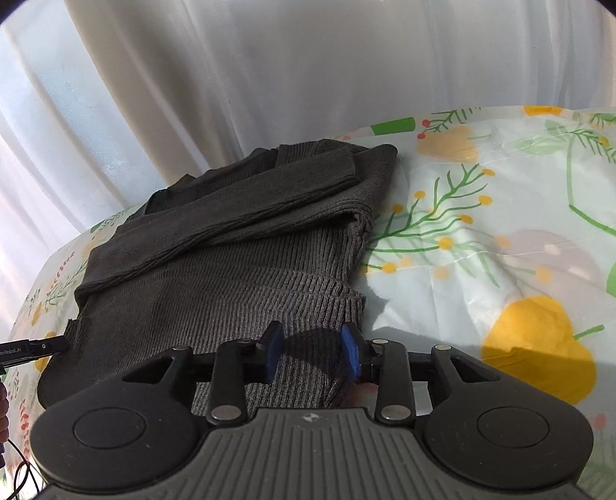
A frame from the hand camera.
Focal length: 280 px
the garment located at column 239, row 246 depth value (mm): 262
estimated depth of the floral sheet located at column 501, row 231 (mm): 179
farther item, the point at column 221, row 131 vs the point at column 506, row 180: point at column 221, row 131
